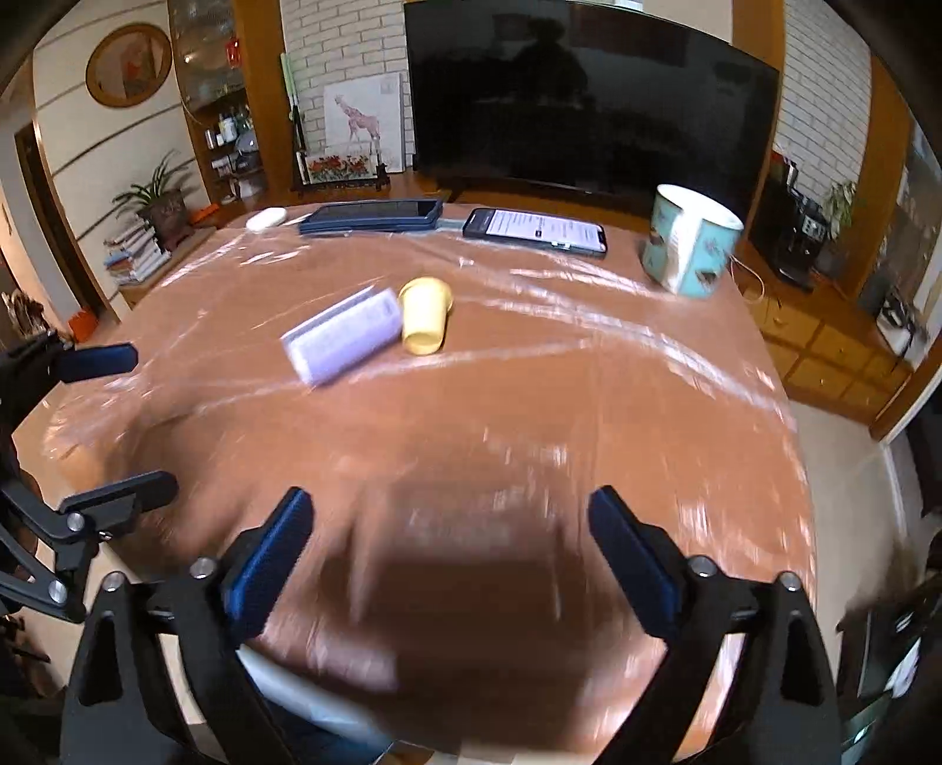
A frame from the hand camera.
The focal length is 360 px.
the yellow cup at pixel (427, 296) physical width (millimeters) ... 29
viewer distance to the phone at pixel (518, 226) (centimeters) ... 34
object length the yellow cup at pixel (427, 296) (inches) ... 2
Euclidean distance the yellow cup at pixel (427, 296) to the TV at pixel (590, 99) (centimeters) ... 112
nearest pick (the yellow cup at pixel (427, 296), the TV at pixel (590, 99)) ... yellow cup
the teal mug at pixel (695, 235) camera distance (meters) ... 0.23
